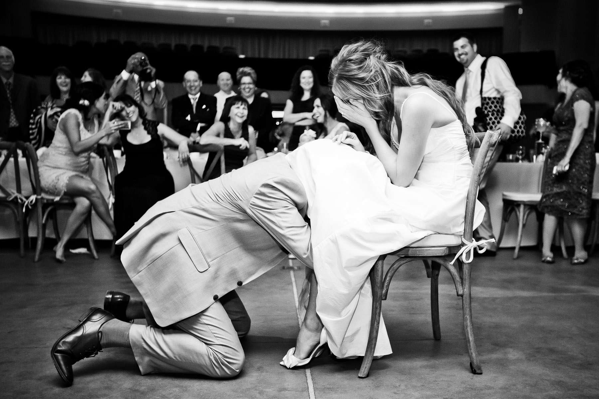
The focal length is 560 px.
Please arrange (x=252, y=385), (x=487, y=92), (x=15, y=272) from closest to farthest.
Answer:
(x=252, y=385)
(x=15, y=272)
(x=487, y=92)

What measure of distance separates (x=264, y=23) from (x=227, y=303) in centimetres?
1489

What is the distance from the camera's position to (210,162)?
469 centimetres

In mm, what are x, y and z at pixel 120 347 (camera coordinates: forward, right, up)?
(2264, -722, -599)

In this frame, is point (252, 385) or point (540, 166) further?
point (540, 166)

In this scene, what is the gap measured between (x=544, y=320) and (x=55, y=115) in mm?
4385

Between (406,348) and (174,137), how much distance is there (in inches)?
123

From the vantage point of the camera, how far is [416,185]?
206 centimetres

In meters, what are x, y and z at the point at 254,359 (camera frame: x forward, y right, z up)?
(2.12, -0.17, -0.61)

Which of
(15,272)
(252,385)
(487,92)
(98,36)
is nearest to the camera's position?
(252,385)

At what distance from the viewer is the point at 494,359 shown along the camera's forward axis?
7.00 feet

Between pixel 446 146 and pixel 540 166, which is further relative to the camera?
pixel 540 166

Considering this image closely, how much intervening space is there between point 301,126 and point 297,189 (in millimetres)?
3009

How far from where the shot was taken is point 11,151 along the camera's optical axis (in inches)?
172

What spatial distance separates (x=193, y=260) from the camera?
191cm

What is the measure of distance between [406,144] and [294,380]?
0.91 metres

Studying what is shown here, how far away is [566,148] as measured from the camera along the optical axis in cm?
424

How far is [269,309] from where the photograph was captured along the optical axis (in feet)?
9.53

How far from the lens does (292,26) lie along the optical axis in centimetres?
1633

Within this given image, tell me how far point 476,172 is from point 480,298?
141 cm

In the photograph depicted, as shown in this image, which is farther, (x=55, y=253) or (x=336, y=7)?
(x=336, y=7)

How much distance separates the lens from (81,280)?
3602mm

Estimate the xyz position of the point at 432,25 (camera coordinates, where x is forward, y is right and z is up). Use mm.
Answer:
(15961, 3769, 4952)
